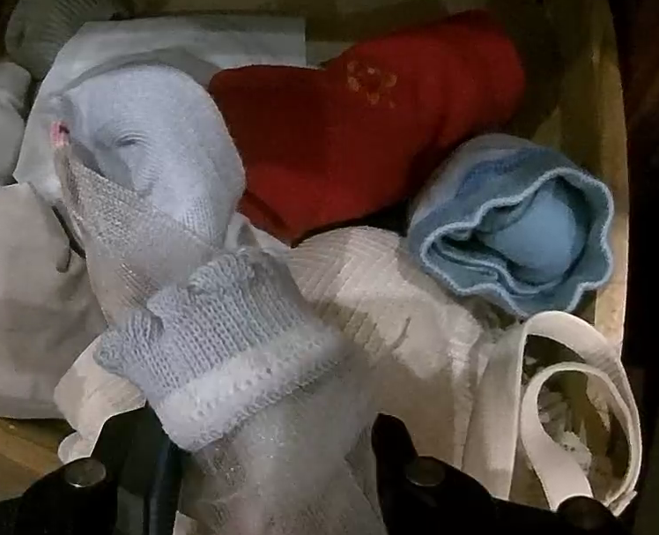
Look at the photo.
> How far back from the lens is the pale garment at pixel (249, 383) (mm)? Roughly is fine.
89 millimeters
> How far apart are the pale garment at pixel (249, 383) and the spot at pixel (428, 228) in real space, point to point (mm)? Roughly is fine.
85 millimeters
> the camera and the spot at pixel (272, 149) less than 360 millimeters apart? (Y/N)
Y
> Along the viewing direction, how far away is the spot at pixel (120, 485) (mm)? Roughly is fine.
79 millimeters
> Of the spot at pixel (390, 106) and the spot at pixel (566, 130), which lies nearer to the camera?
the spot at pixel (390, 106)
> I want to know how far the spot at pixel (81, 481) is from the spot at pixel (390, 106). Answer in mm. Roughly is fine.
155 millimeters
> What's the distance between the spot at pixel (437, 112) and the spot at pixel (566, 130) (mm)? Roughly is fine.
70 millimeters
